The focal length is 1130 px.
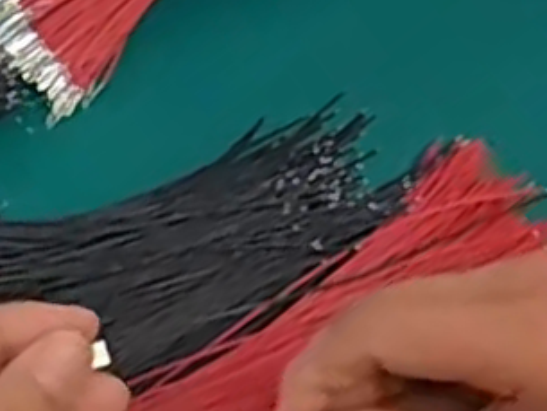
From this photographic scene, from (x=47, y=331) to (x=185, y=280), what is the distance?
0.200 meters

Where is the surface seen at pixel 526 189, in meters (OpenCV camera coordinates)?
(0.106, -0.007, 0.499)

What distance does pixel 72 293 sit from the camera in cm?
46.4

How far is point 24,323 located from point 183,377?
0.615ft

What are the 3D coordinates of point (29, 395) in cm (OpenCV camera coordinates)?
(-5.8, 4.5, 26.7)

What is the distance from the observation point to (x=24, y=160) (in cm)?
52.6

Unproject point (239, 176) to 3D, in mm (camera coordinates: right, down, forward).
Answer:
(-16, -13, 510)

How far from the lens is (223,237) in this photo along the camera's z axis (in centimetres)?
48.4

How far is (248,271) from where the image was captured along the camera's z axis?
0.479 m

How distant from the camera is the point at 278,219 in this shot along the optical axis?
490mm

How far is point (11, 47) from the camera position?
51.5 centimetres

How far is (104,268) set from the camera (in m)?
0.472

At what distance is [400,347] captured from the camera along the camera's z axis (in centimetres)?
29.0

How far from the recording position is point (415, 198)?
50.0 cm
